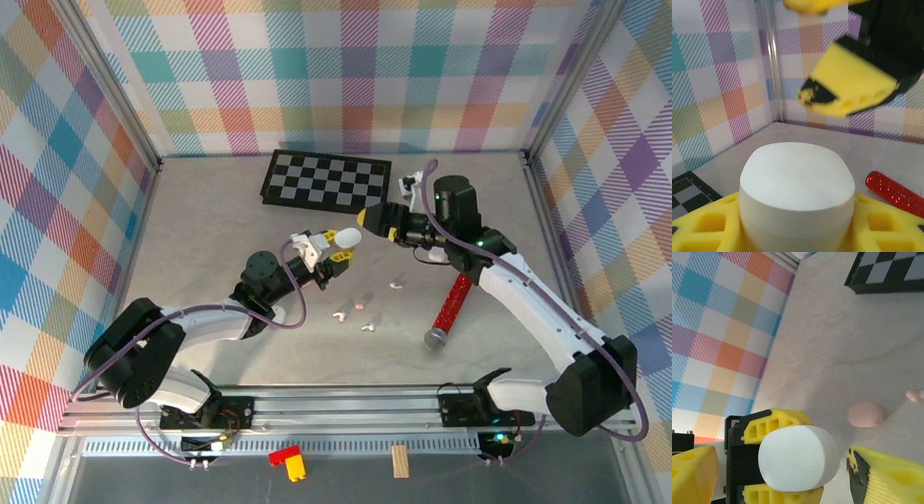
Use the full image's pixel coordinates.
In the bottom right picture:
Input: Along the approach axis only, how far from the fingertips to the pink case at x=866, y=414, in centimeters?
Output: About 21.6 centimeters.
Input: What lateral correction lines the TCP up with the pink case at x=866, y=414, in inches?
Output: Right: 5.7 inches.
